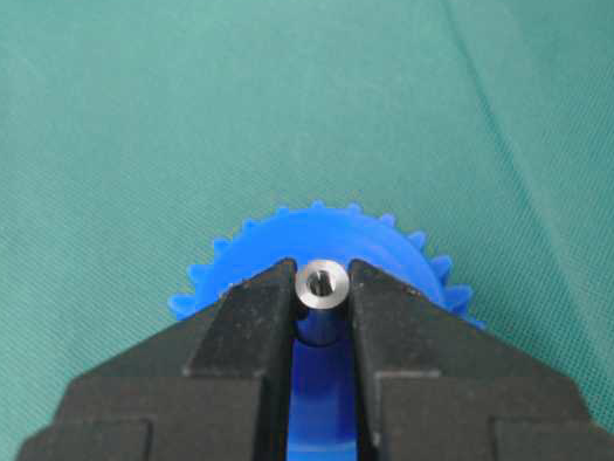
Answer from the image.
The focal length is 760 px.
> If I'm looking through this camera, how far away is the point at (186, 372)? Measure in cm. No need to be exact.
Estimated at 10cm.
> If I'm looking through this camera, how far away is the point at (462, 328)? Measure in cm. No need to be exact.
Estimated at 11cm.
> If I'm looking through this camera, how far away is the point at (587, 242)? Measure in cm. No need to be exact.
Estimated at 22cm.
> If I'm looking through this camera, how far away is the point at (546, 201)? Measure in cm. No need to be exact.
Estimated at 23cm.
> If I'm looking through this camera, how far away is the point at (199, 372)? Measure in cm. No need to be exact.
Estimated at 10cm.
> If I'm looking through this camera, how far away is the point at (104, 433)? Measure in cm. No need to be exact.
Estimated at 8cm.
